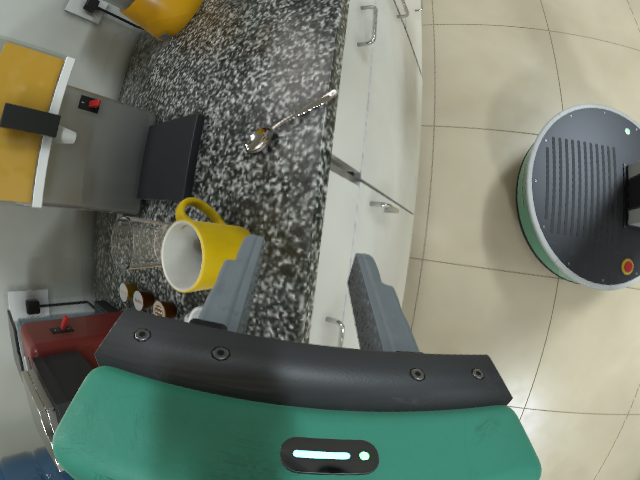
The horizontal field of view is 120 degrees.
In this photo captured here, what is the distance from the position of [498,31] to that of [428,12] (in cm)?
34.4

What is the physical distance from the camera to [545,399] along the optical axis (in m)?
0.860

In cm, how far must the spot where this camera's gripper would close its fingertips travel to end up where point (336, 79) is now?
28.8

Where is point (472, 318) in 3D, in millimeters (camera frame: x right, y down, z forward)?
(576, 296, 1028)

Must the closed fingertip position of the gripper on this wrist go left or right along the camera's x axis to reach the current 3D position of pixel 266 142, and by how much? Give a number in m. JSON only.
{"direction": "left", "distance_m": 0.062}

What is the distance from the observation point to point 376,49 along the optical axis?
1.730 feet

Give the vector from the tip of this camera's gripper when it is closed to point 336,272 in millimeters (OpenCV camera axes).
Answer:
(32, 39, 304)

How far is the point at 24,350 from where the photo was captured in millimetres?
305

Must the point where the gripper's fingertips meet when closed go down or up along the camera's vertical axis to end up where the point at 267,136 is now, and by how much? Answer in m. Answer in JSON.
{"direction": "up", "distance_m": 0.144}

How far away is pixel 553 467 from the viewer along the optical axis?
785mm

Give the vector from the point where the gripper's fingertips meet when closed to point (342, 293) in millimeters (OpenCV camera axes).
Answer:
(44, 78, 339)

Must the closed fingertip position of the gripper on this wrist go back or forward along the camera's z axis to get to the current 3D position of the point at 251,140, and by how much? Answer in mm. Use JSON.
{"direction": "forward", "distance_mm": 214}

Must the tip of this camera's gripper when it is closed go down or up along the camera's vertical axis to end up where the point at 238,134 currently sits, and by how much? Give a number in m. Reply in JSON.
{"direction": "up", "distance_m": 0.159}

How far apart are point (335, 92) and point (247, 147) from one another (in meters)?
0.134

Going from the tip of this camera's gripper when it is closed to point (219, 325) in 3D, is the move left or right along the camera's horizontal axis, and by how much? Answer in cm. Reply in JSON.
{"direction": "left", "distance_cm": 2.4}

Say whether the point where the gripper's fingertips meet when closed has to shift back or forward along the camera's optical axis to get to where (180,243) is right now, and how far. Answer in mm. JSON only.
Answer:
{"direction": "forward", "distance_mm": 180}

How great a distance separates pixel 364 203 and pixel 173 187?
33.0cm

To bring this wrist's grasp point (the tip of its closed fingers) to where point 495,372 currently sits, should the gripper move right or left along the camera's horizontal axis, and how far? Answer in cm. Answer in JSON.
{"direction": "right", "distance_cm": 6.0}

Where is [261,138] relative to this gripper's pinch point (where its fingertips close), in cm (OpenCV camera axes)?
(-6.9, -14.3, 21.3)

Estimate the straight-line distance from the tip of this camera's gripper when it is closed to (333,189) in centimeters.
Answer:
27.2
